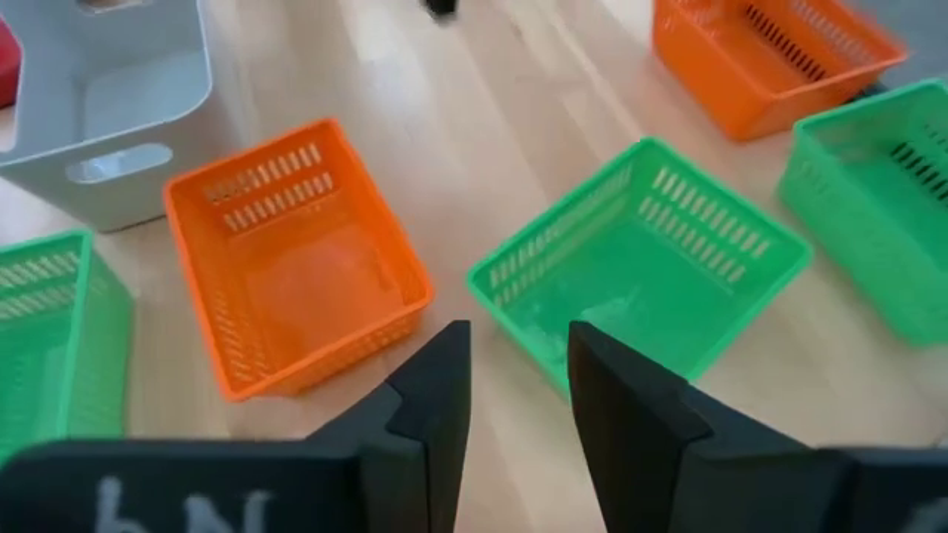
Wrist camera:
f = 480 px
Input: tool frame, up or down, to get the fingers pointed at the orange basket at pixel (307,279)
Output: down
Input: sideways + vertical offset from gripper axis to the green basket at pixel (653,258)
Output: right 109 millimeters, then down 50 millimeters
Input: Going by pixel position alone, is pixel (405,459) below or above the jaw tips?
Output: below
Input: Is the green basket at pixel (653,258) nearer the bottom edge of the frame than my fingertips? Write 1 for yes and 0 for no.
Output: 0
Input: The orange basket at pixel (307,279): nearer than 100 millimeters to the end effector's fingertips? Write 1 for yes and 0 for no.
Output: 0
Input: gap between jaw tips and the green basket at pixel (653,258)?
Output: 234 millimeters
